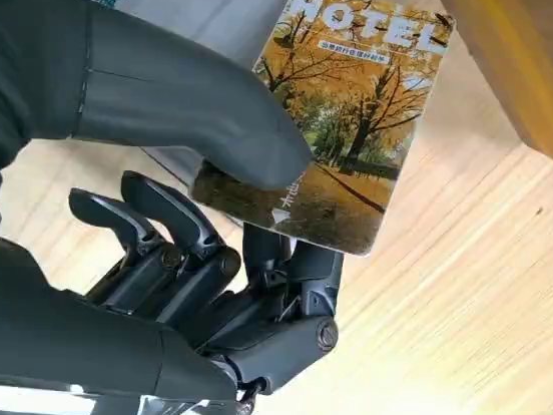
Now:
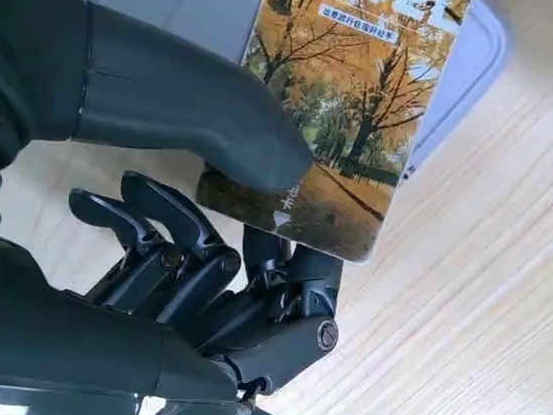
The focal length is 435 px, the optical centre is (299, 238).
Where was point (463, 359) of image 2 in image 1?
[378, 355]
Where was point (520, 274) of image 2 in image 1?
[422, 285]
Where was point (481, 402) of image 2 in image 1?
[392, 391]
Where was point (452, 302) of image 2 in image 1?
[370, 307]
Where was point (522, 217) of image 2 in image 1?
[423, 240]
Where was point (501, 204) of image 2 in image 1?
[407, 231]
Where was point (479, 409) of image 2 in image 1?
[391, 397]
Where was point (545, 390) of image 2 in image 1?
[442, 380]
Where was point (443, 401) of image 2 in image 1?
[362, 391]
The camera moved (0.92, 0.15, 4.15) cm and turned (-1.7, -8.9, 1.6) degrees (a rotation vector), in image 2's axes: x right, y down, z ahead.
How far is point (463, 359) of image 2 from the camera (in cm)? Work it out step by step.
Same point in image 1: (378, 355)
Lens distortion: small
Corrected for the turn = (378, 355) rotated by (1.7, 8.9, -1.6) degrees = (453, 343)
Disparity in y = 343 − 359 = -16 px
Pixels from centre = 343 − 238 = 105 px
Depth = (focal length × move down − pixels from centre × move ahead) ÷ disparity = (435 × 0.15 − 105 × 4.15) ÷ (-16) = (65.25 − 435.75) ÷ (-16) = -370.5 ÷ (-16) = 23.2 cm
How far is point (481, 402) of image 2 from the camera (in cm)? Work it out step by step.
Same point in image 1: (392, 391)
Lens distortion: small
Corrected for the turn = (392, 391) rotated by (1.7, 8.9, -1.6) degrees = (469, 380)
Disparity in y = 380 − 402 = -22 px
Pixels from centre = 380 − 238 = 142 px
Depth = (focal length × move down − pixels from centre × move ahead) ÷ disparity = (435 × 0.15 − 142 × 4.15) ÷ (-22) = (65.25 − 589.3) ÷ (-22) = -524.05 ÷ (-22) = 23.8 cm
